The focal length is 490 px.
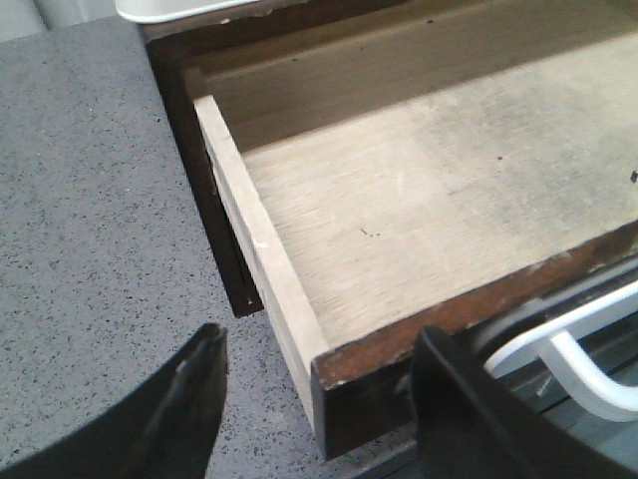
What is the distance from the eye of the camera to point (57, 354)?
0.335 metres

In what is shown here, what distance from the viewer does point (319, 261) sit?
22.8 cm

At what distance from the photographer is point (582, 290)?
0.504 feet

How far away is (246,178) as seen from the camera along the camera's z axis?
0.190 m

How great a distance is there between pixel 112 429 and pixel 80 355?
30.1cm

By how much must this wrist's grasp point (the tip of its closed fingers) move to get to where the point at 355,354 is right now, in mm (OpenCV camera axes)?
(10, 1, 10)

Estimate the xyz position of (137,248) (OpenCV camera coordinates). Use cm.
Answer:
(-14.5, 2.3, 39.3)

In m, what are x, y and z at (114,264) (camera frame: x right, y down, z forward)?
(-0.159, 0.035, 0.383)

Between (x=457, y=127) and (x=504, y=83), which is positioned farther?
(x=504, y=83)

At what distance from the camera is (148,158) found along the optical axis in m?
0.463

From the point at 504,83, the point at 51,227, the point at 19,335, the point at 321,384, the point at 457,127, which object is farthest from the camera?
the point at 51,227

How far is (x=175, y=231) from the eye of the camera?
404 mm

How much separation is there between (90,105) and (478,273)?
453 millimetres

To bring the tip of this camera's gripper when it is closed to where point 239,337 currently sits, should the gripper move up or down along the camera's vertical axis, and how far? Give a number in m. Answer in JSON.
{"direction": "down", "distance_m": 0.048}

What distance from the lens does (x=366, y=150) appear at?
0.270m

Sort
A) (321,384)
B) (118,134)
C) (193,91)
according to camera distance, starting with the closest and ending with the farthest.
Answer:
(321,384) → (193,91) → (118,134)

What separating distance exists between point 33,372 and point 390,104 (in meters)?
0.289

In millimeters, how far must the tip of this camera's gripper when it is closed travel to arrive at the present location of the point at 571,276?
77

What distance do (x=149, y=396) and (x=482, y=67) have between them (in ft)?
0.972

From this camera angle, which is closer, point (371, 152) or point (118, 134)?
point (371, 152)

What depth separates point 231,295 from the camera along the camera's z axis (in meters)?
0.327

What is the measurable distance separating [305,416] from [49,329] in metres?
0.191

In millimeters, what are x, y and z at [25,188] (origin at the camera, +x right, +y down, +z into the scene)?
(-262, -28, 442)

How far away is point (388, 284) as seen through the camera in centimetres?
22.3

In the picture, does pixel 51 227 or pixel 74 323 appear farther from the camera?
pixel 51 227

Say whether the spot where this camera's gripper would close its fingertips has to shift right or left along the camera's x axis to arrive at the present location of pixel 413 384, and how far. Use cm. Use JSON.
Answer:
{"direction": "right", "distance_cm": 2.2}

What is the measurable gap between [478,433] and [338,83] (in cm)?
25.8
